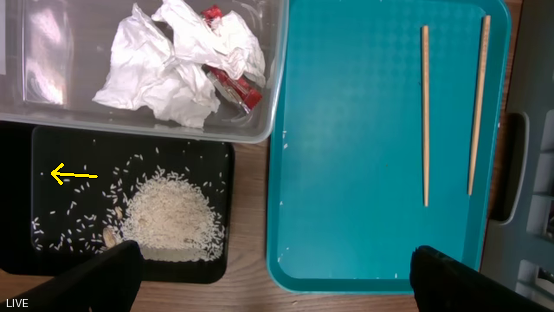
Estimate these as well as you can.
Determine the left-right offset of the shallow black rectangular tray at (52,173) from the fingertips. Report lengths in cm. Left 29.0 cm.
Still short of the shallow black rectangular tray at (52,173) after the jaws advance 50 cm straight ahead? No.
